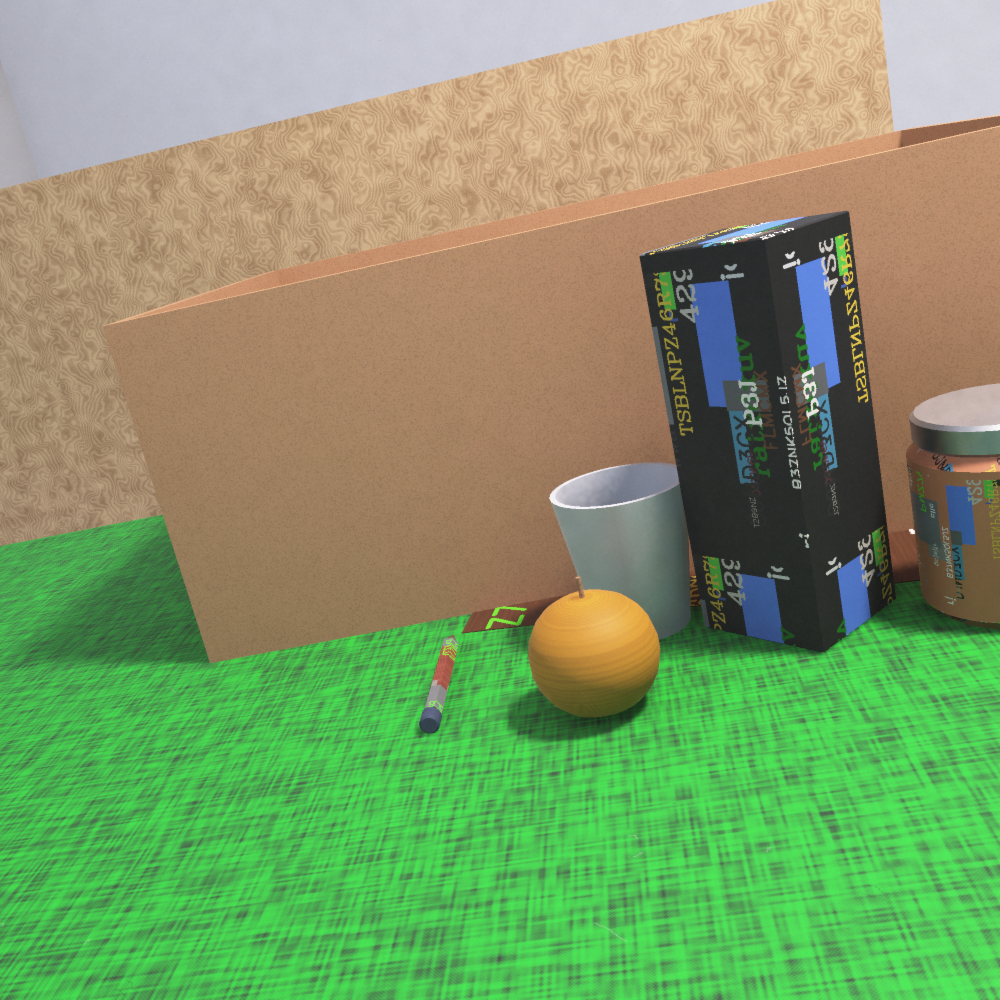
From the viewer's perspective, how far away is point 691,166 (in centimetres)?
118.7

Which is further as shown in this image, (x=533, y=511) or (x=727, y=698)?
(x=533, y=511)

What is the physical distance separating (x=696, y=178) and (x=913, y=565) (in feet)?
1.622

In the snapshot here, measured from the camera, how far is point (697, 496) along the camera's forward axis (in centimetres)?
54.1

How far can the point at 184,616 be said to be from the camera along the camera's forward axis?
781mm

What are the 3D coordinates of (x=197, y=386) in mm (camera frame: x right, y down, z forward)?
(-179, -67, 628)

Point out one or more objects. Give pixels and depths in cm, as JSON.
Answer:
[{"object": "pencil", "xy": [439, 687], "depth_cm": 55.0}, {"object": "cup", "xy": [630, 537], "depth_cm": 54.3}]

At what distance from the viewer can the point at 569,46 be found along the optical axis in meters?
3.203

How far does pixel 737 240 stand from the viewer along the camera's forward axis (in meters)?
0.472

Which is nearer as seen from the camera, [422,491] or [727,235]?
[727,235]

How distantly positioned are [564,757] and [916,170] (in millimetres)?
372

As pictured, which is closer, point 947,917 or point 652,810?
point 947,917

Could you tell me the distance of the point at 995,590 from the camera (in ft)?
1.606

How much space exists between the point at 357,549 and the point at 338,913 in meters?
0.283

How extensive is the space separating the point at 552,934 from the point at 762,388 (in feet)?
0.842

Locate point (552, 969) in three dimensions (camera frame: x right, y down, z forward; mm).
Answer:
(17, 155, 349)

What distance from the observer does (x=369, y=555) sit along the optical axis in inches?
25.79

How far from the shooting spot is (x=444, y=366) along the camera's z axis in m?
0.620
